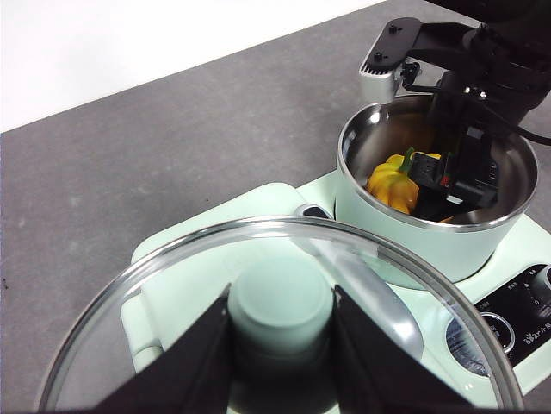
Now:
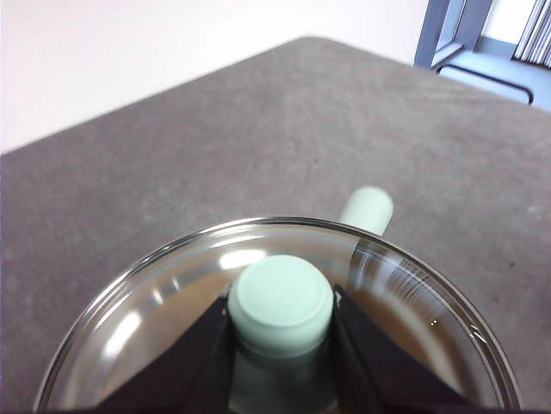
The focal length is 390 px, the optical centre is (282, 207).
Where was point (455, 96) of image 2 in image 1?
out of view
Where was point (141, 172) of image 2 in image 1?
[330, 74]
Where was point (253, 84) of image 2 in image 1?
[421, 13]
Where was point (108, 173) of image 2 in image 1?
[308, 73]
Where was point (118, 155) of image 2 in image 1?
[313, 61]
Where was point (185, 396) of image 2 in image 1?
on the gripper
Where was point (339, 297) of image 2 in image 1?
on the gripper
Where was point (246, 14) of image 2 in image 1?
out of view
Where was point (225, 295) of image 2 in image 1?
on the gripper
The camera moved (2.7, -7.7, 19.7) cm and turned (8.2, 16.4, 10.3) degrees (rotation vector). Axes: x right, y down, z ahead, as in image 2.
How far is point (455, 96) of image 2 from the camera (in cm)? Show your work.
In image 1: out of view, so can't triangulate
Estimated depth ≈ 66.0 cm
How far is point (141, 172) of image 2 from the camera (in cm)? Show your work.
In image 1: (330, 74)
Lens distortion: small
With the camera's turn undone = (330, 74) rotated by (-8.2, -16.4, -10.3) degrees = (199, 136)
Disparity in x = 199 - 141 = 58 px
Pixels from centre = 199 - 282 = -83 px
Depth = (focal length * move right - pixels from centre * move ahead) / disparity = (390 * 2.7 - (-83) * 19.7) / 58 = (1053 - (-1635.1)) / 58 = 2688.1 / 58 = 46.3 cm
